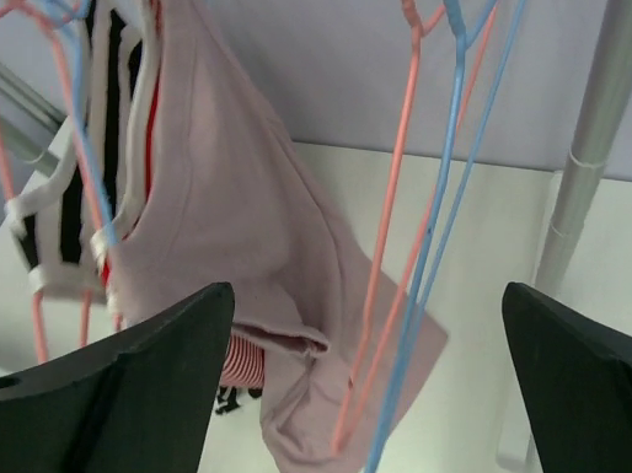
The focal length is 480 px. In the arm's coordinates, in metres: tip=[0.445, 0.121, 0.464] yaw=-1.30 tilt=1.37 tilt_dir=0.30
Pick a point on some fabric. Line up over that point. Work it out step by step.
Fabric: at (237, 214)
Going straight down, the gripper lands at: (439, 431)
Gap right in the image ≈ -0.141 m
Gap up in the image ≈ 0.144 m
Image right, in the arm's axes = (cos(yaw), sin(yaw)) = (cos(-1.30), sin(-1.30)) = (0.267, -0.964)
Image up, in the arm's axes = (-sin(yaw), cos(yaw)) = (0.964, 0.267)
Move = gap right * image right + gap up * image up = -0.141 * (0.267, -0.964) + 0.144 * (0.964, 0.267) = (0.101, 0.174) m
New position = tip + move = (0.445, 0.121) + (0.101, 0.174) = (0.546, 0.295) m
Distance to move = sqrt(0.101^2 + 0.174^2) = 0.201 m
Lined up already (within 0.02 m)? 0.201 >= 0.02, so no
